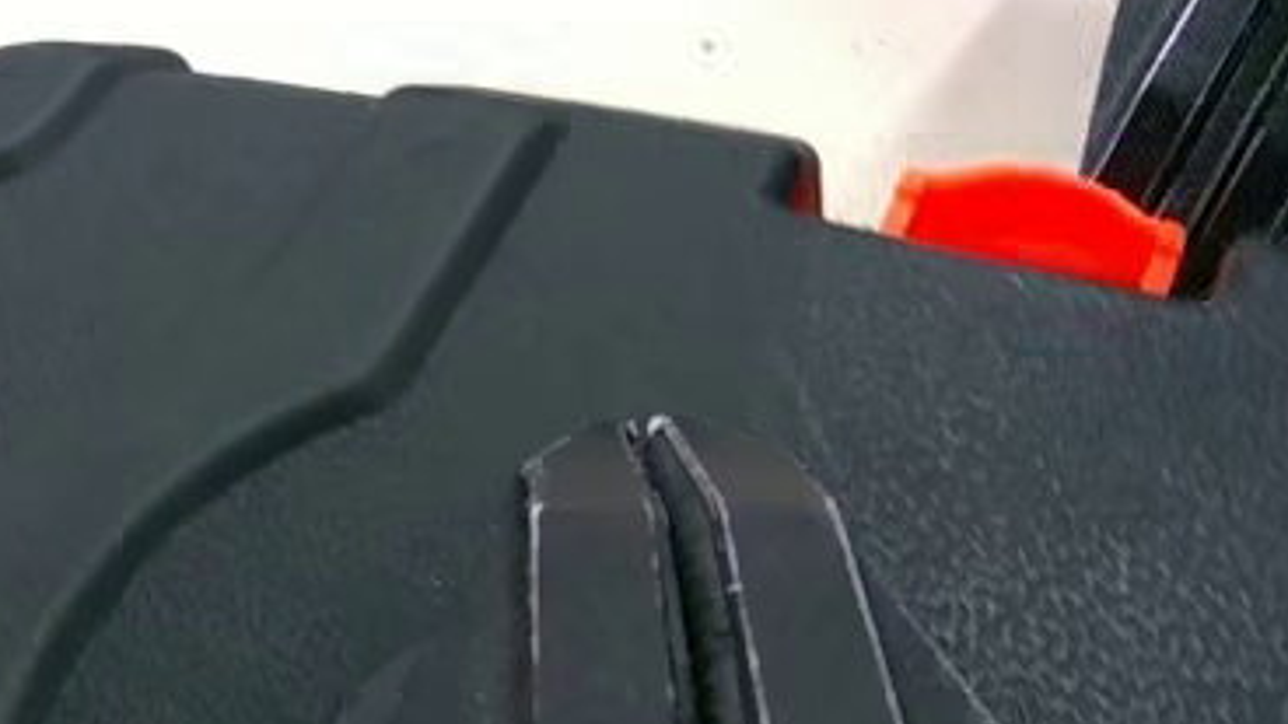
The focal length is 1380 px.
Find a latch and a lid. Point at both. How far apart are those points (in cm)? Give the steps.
Latch: pixel (1034, 232), depth ≈ 13.4 cm
Lid: pixel (152, 564), depth ≈ 11.2 cm
Difference in the image plane ≈ 8.5 cm
Depth difference = 13.4 - 11.2 = 2.2 cm
Total distance = sqrt(difference in the image plane^2 + depth difference^2) = sqrt(8.5^2 + 2.2^2) = 8.8 cm
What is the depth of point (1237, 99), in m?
0.159
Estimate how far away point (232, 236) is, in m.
0.144
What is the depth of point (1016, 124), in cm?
21.3
